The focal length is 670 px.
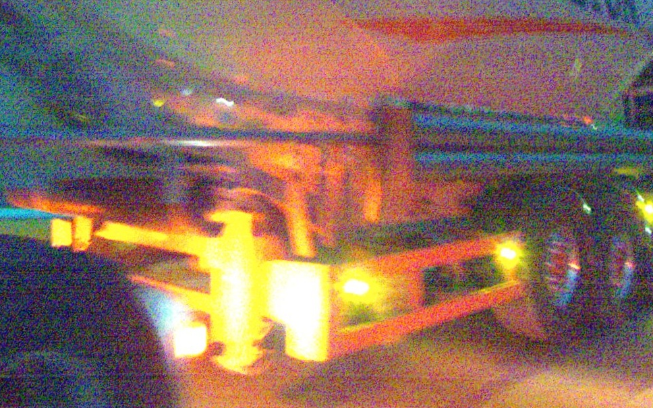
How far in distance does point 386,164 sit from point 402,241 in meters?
2.16

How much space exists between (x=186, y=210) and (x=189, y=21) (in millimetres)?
1064

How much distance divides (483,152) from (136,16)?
2440 millimetres

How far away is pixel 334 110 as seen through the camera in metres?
3.70

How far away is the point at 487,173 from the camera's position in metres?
4.61

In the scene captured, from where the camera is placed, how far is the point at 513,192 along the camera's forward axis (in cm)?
541

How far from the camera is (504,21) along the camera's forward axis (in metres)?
4.51

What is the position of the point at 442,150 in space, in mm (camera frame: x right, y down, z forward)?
(657, -306, 4066)

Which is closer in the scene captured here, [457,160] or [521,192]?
[457,160]

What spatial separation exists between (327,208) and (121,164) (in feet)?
4.74

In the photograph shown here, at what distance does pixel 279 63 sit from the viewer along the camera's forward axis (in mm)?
3287

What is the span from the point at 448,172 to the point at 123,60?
2.07 metres

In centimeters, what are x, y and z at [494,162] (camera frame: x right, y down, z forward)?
(103, -26, 446)

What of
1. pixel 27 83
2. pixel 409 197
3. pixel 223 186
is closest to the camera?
pixel 27 83

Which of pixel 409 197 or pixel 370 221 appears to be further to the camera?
pixel 409 197

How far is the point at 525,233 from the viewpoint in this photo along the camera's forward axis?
4804 mm

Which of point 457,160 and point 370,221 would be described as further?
point 370,221

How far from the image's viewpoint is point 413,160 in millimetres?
4009

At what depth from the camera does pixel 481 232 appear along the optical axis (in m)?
5.14

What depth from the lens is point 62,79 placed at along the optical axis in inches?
104

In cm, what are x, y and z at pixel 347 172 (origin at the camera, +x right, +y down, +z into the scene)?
(12, -19, 411)

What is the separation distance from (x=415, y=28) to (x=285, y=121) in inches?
35.4

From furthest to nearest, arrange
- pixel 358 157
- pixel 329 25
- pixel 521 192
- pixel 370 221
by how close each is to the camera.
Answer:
1. pixel 521 192
2. pixel 370 221
3. pixel 358 157
4. pixel 329 25
